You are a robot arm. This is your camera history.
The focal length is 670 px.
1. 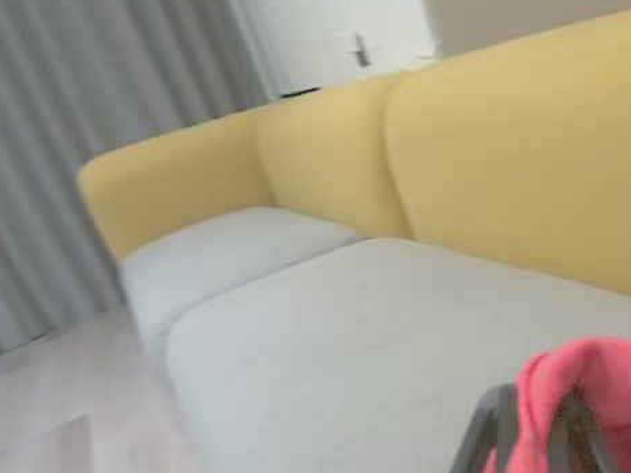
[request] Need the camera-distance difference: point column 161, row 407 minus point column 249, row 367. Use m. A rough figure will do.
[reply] 1.0
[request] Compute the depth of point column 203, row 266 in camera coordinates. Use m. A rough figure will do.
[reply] 1.9
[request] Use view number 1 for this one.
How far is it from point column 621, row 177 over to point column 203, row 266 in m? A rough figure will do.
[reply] 1.2
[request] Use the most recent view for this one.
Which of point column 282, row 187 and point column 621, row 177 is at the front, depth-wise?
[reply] point column 621, row 177
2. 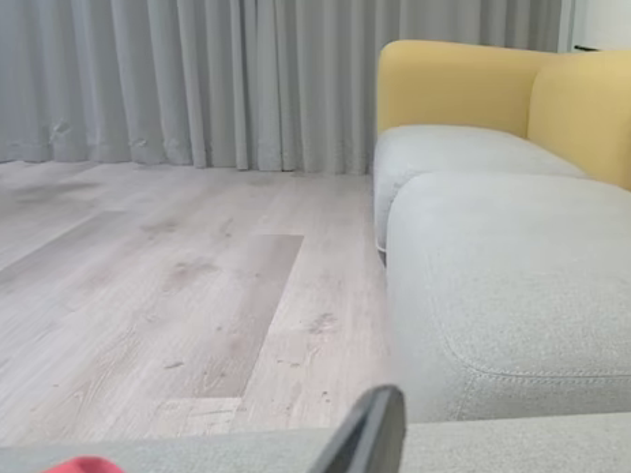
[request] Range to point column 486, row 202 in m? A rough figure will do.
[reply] 1.1
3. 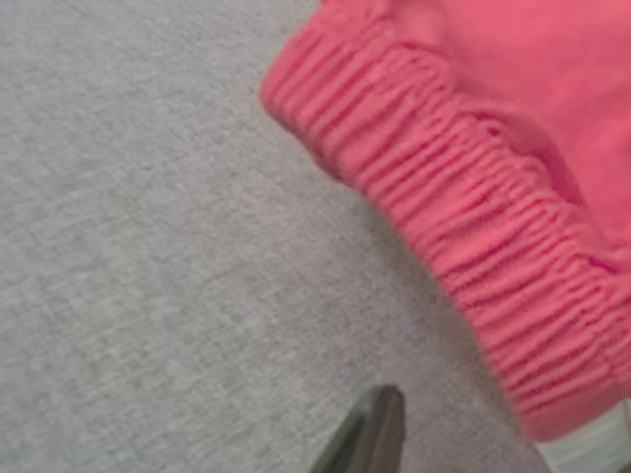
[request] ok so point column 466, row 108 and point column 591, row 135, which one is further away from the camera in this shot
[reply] point column 591, row 135
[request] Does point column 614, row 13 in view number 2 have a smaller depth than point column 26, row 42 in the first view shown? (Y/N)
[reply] Y.
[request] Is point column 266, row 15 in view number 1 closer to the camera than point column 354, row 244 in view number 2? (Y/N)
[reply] N.
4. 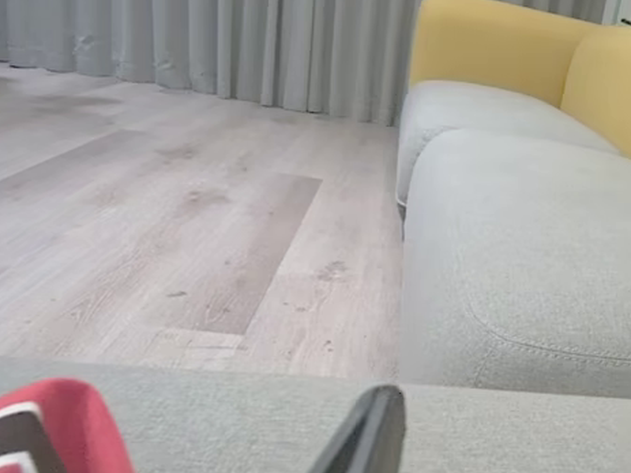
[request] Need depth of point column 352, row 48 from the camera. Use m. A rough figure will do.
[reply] 3.6
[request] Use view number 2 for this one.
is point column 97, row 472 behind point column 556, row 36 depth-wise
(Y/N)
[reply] N.
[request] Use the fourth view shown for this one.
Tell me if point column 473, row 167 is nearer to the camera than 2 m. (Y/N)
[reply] Y.
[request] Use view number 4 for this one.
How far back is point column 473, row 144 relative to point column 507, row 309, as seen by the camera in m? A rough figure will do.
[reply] 0.7
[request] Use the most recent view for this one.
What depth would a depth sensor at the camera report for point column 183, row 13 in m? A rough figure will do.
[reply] 3.6
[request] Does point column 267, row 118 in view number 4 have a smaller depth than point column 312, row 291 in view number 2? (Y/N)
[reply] N.
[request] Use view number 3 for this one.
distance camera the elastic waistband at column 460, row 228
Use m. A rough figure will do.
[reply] 0.1
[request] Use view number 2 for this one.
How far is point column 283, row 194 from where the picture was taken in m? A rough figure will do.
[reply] 3.1
